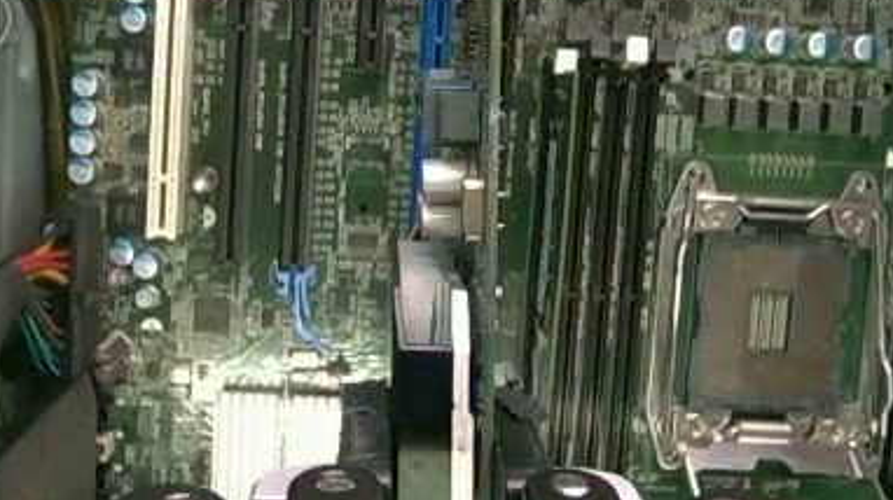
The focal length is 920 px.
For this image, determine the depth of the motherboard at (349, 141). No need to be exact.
30 cm

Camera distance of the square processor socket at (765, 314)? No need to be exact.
30 cm

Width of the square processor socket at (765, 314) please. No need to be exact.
8 cm

